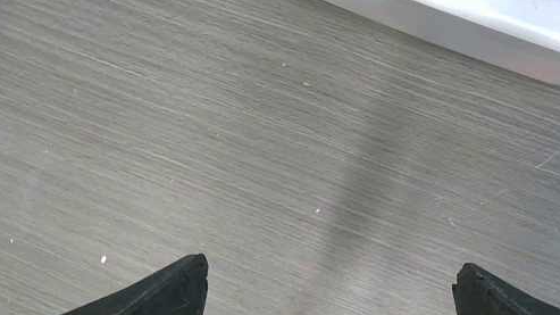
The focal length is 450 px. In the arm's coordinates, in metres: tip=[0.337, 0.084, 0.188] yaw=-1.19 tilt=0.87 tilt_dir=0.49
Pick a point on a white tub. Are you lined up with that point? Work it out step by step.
White tub: pixel (467, 11)
Where the gripper would land if lowered vertically: (361, 239)
Error right in the image ≈ 0.047 m
Error up in the image ≈ 0.093 m
Image right, in the arm's axes = (cos(yaw), sin(yaw)) = (cos(-1.19), sin(-1.19)) = (0.372, -0.928)
Image up, in the arm's axes = (-sin(yaw), cos(yaw)) = (0.928, 0.372)
Move = error right · image right + error up · image up = 0.047 · (0.372, -0.928) + 0.093 · (0.928, 0.372) = (0.104, -0.009) m
Target = tip + move = (0.337, 0.084) + (0.104, -0.009) = (0.441, 0.075) m
Distance to move = √(0.104² + (-0.009)²) = 0.104 m
Lined up (within 0.02 m)? 0.104 ≥ 0.02, so no
